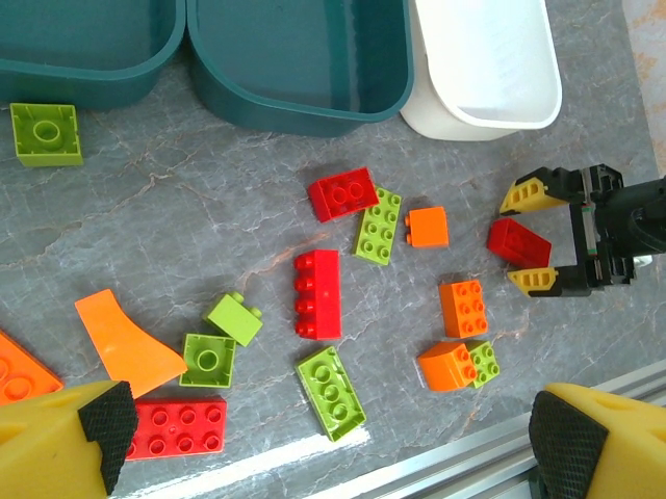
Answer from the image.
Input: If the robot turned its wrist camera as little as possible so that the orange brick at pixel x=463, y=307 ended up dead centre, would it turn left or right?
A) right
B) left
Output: A) right
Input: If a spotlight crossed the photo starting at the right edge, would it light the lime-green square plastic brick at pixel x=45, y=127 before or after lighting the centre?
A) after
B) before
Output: A) after
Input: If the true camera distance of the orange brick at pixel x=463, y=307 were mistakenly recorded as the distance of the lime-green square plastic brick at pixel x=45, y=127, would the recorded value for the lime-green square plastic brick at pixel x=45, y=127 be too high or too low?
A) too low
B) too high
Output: B) too high
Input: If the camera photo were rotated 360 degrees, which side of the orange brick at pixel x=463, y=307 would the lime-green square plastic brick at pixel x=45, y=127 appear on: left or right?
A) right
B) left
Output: B) left
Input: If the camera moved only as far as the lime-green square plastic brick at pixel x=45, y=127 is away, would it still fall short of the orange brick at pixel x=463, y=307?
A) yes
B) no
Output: A) yes
